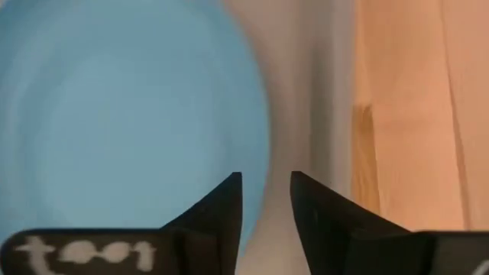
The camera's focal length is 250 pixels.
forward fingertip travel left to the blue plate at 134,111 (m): 0.09
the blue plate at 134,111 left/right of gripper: left
